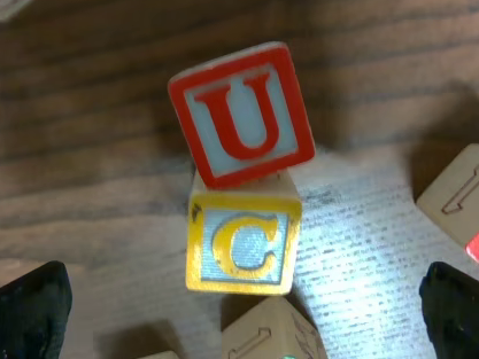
What would you say the width of the yellow-faced cube at (244, 217) is?

1.2 in

Guess how far the yellow-faced cube at (244, 217) is from the lens.

3.9 in

